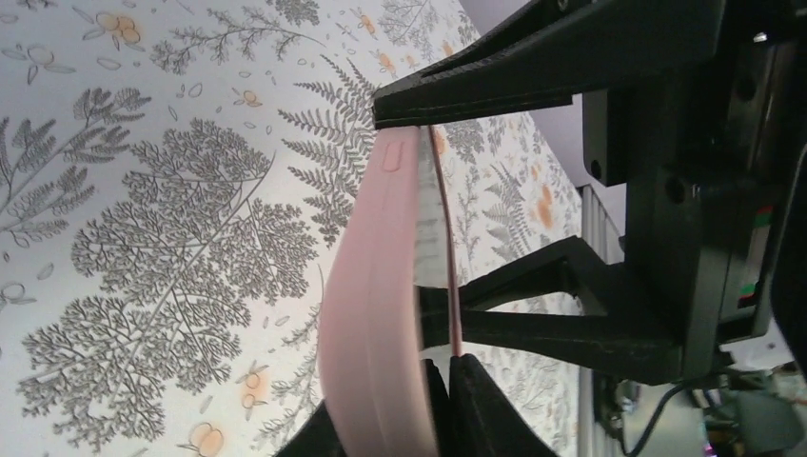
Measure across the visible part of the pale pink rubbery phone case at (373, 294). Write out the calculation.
Actual span ~ 1.5 cm
Edge pixels: (323, 298), (416, 292)
Apparent span = sqrt((416 - 323)**2 + (298 - 292)**2) = 93 px
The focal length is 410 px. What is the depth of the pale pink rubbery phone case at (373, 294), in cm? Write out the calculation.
Depth = focal length * actual span / apparent span = 410 * 1.5 / 93 = 6.6 cm
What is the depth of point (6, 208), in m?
0.147
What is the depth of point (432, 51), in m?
0.432
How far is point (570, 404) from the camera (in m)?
0.446
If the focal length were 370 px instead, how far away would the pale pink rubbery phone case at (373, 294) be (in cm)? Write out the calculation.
Depth = focal length * actual span / apparent span = 370 * 1.5 / 93 = 6.0 cm
